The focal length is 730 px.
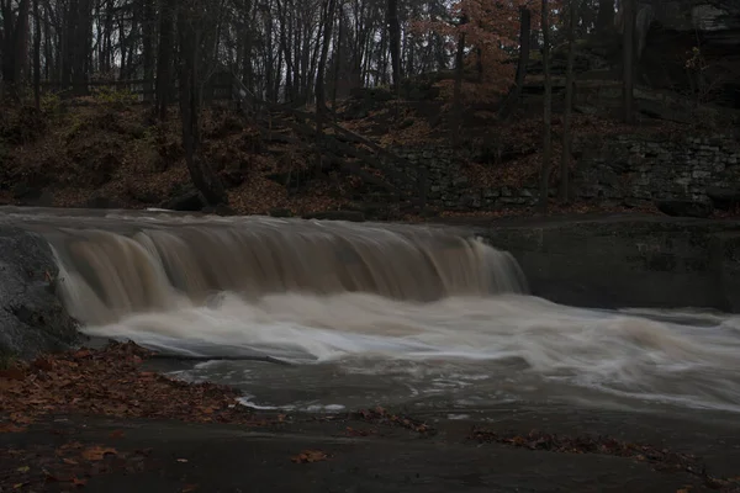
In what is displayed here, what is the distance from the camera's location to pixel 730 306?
1521 centimetres

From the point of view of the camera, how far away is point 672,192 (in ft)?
76.2

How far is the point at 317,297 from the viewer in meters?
13.3

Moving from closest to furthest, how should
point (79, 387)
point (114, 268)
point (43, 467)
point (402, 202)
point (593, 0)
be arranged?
point (43, 467), point (79, 387), point (114, 268), point (402, 202), point (593, 0)

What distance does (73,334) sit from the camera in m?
8.69

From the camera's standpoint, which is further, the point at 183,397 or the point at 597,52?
the point at 597,52

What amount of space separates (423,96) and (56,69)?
85.1ft

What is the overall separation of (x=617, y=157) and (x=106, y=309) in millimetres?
18241

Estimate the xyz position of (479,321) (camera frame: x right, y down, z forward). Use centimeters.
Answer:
(196, 134, 1309)

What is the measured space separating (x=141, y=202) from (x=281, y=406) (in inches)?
737

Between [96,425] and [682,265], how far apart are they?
545 inches

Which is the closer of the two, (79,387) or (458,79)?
(79,387)

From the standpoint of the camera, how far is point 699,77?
2706 cm

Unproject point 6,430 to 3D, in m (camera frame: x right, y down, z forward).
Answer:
(-2.41, 1.22, 4.83)

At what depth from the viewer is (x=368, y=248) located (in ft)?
50.0

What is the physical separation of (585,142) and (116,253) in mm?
17519

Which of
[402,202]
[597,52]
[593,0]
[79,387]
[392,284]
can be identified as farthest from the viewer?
[593,0]

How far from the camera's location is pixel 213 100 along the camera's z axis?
2828cm

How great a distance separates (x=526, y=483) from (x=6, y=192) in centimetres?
2585

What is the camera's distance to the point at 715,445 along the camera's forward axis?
19.2ft

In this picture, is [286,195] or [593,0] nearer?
[286,195]

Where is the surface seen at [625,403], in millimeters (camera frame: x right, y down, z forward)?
(2635, 1619, 7496)

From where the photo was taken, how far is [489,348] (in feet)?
34.5
